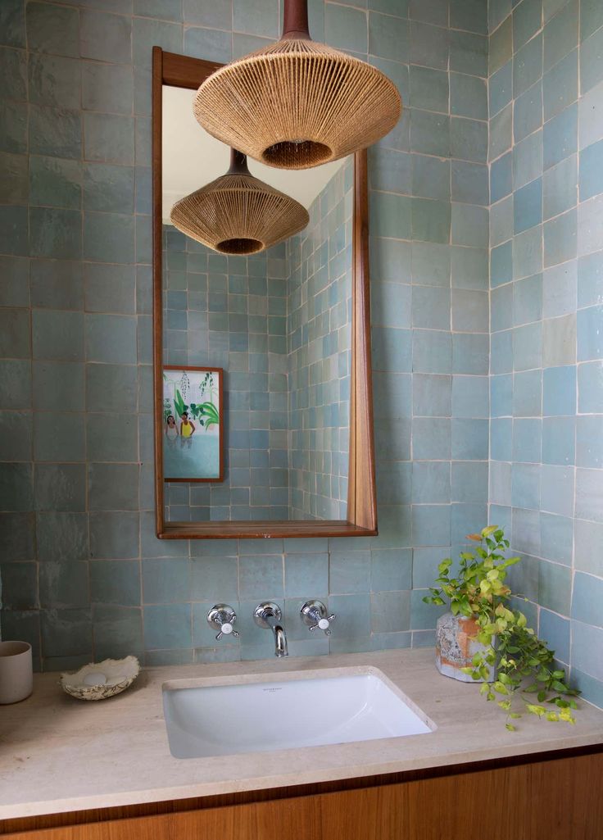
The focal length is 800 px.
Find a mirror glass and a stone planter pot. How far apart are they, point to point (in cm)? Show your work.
Mirror glass: at (256, 347), depth: about 167.7 cm
Stone planter pot: at (458, 647), depth: about 161.4 cm
Gap across the image: about 73.6 cm
Depth gap = 167.7 - 161.4 = 6.3 cm
Straight-line distance = sqrt(gap across the image^2 + depth gap^2) = sqrt(73.6^2 + 6.3^2) = 73.9 cm
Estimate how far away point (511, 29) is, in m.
1.783
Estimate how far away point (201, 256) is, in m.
1.646
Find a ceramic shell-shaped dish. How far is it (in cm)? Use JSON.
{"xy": [106, 669], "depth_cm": 158.2}
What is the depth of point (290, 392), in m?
1.692
